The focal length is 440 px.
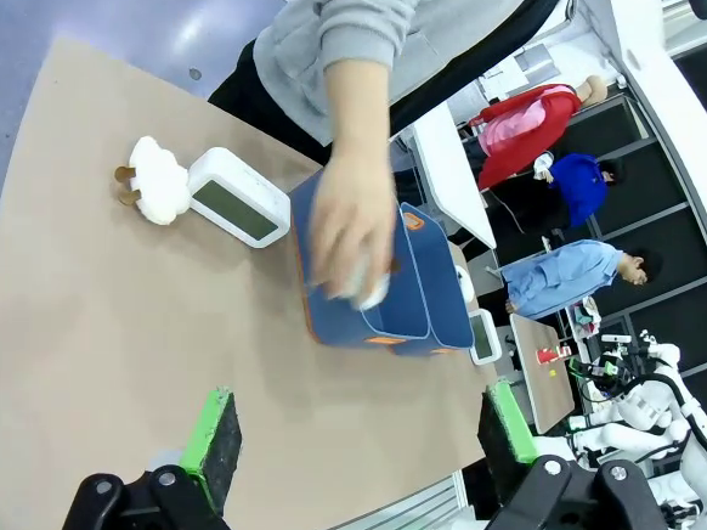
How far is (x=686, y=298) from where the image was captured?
3098mm

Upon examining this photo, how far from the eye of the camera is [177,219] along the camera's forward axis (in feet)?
1.589

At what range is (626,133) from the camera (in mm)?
3494

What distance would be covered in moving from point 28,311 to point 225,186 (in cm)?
25.5

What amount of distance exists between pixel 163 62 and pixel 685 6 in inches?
168.49

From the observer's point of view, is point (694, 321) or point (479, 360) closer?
point (479, 360)

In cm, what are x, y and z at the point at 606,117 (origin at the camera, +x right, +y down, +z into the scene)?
(243.6, -145.0, 360.6)

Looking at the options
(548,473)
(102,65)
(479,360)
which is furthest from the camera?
(479,360)

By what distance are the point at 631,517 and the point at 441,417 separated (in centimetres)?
79.9

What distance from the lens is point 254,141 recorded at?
0.658 meters

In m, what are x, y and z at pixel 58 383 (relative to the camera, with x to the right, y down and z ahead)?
(-0.250, 0.098, 0.305)

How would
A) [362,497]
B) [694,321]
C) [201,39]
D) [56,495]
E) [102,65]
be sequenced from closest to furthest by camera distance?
1. [56,495]
2. [102,65]
3. [362,497]
4. [201,39]
5. [694,321]

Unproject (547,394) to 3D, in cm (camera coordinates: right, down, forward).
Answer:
(102.9, 68.2, 211.3)

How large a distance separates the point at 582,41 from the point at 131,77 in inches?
164.85

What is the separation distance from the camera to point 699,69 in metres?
2.972

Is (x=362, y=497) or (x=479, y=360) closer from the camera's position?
(x=362, y=497)

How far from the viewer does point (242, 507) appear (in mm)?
404

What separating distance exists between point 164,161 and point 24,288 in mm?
208

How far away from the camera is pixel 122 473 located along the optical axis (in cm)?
31.9

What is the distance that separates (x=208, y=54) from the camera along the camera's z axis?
2.026 meters

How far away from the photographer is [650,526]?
68 millimetres

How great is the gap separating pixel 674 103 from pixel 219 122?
4237 mm

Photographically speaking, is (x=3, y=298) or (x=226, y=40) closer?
(x=3, y=298)
